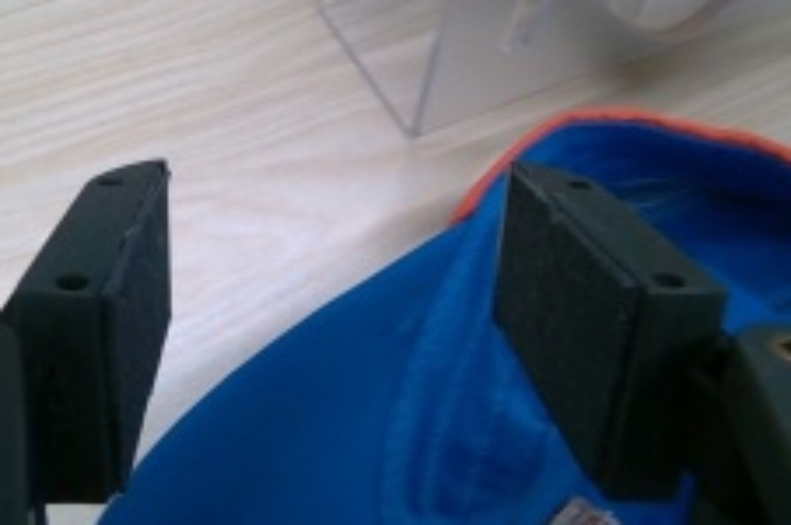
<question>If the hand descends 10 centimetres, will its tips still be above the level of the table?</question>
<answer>No.</answer>
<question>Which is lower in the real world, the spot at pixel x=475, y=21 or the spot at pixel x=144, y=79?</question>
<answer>Of the spot at pixel x=475, y=21 and the spot at pixel x=144, y=79, the spot at pixel x=144, y=79 is lower.</answer>
